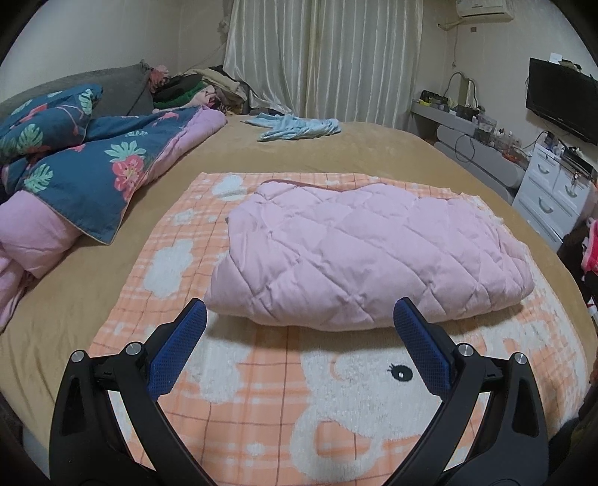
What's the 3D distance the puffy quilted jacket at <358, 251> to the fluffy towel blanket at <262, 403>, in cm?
20.9 centimeters
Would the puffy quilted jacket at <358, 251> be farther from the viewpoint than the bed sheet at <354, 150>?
No
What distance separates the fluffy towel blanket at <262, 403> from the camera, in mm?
204 millimeters
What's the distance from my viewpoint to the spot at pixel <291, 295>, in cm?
23.2 centimeters
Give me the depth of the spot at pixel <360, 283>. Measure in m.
0.243 meters
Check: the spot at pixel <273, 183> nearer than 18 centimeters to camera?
No
